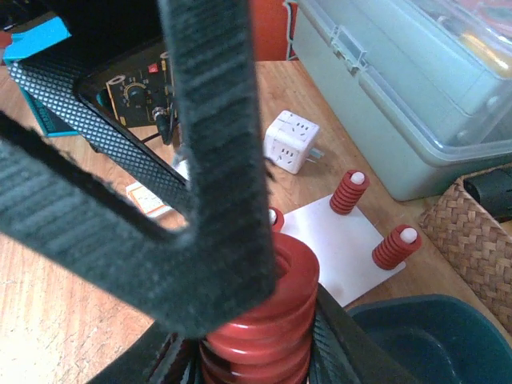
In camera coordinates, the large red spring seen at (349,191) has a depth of 0.351 m.
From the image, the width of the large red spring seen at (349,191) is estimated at 0.028 m.
